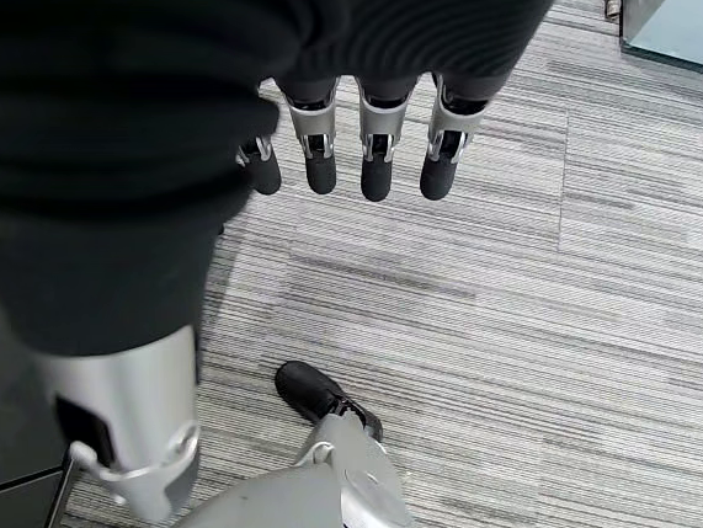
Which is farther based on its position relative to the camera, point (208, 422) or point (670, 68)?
point (670, 68)

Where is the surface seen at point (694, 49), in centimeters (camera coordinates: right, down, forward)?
(65.4, -40.7, 75.8)

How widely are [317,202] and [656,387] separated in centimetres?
62.0

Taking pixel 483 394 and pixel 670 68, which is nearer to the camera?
pixel 483 394

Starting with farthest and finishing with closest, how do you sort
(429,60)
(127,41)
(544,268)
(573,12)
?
(573,12) → (544,268) → (429,60) → (127,41)

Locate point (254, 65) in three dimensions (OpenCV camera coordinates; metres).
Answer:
(-0.015, -0.031, 0.063)

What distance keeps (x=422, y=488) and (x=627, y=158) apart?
67.6cm

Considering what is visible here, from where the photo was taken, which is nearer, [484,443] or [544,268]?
[484,443]

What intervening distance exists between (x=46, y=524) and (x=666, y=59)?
3.929 ft

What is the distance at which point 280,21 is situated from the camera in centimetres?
6.2

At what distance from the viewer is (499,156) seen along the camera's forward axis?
0.729 meters

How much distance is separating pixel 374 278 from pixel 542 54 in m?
0.575

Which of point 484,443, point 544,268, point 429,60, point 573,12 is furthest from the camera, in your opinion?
point 573,12

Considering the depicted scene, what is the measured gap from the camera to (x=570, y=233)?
68.2 cm

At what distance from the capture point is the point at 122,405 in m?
0.071

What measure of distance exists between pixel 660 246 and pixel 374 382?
54.1cm

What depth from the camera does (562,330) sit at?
0.629 m

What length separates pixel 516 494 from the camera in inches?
21.77

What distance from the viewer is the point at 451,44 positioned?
0.252 feet

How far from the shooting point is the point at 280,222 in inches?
27.04

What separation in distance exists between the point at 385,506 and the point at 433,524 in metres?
0.299

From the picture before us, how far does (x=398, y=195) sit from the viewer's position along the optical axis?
2.310 feet

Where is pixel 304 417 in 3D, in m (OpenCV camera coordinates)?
(-0.070, 0.232, 0.577)
